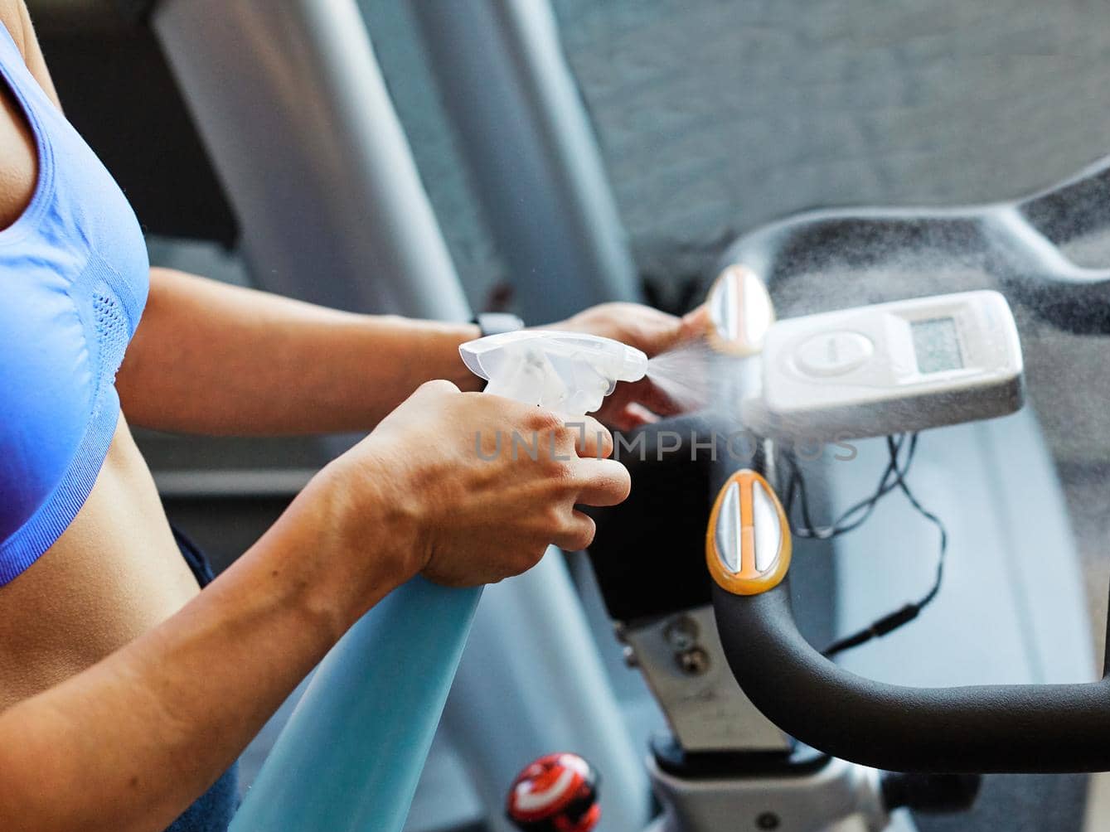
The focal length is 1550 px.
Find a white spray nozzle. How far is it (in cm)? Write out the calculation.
Pixel: (554, 367)
Endpoints: (461, 357), (643, 374)
Size in pixels = sqrt((643 - 461)^2 + (374 - 357)^2) = 183 px
True size: about 7.9 cm
Distance from the camera = focal length * true size / size in pixels = 1550 * 7.9 / 183 = 66.9 cm
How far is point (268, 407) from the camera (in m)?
0.81
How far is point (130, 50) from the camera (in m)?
1.03
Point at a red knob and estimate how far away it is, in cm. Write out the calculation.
Pixel: (555, 798)
Endpoints: (508, 818), (597, 780)
Size in pixels = sqrt((597 - 508)^2 + (818 - 780)^2) = 97 px
True size: about 5.6 cm
Distance from the camera = focal length * true size / size in pixels = 1550 * 5.6 / 97 = 89.5 cm
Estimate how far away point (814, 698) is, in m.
0.63
